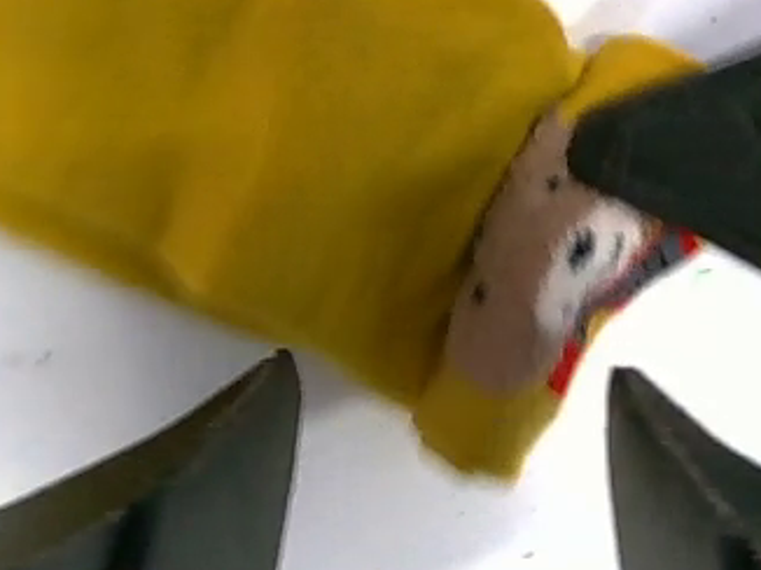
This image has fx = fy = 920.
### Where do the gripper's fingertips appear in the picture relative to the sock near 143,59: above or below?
below

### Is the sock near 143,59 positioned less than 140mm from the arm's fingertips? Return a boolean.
true

